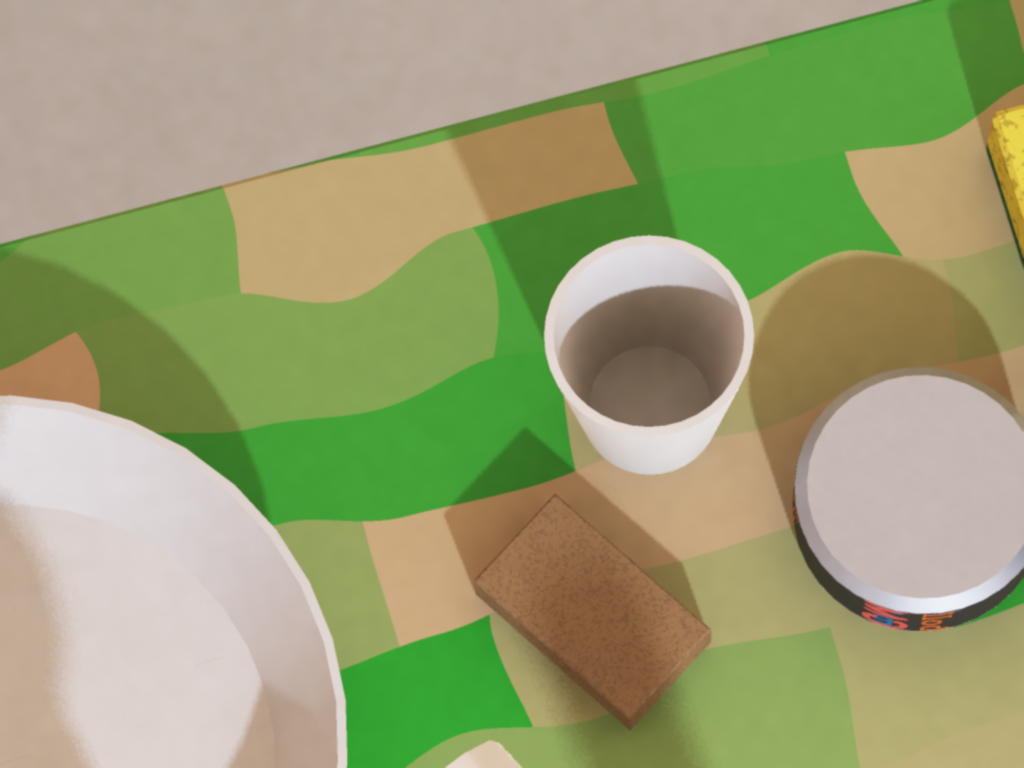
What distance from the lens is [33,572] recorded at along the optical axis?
1.468 metres

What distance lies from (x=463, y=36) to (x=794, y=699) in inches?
36.53

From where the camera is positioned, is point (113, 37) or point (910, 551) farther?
point (113, 37)

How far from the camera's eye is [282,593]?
56.34 inches

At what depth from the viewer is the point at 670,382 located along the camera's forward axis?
1.479m

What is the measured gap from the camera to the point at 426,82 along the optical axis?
2.316 m

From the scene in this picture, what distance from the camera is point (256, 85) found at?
7.606 feet

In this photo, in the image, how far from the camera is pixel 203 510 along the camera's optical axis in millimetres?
1444

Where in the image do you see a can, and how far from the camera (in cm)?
[914, 499], 143.2 cm

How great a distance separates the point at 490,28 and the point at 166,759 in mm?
937

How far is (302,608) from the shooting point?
1423 mm

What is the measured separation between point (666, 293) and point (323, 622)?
15.9cm

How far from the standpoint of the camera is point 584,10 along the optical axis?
2.324m

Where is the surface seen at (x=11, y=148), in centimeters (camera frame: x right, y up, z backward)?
(-26.9, 12.6, -231.3)

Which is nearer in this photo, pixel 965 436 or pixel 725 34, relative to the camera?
pixel 965 436

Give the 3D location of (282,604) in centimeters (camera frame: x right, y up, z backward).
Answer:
(-7.6, -7.3, -143.3)

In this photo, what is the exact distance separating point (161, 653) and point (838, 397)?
244 mm

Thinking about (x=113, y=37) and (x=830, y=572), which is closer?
(x=830, y=572)
